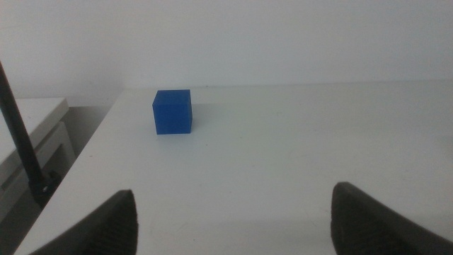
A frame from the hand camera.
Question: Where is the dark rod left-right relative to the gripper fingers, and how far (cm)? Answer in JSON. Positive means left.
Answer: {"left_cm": 28.8}

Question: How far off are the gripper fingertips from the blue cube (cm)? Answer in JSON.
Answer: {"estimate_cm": 36.8}

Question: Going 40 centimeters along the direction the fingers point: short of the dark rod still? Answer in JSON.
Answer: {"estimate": false}

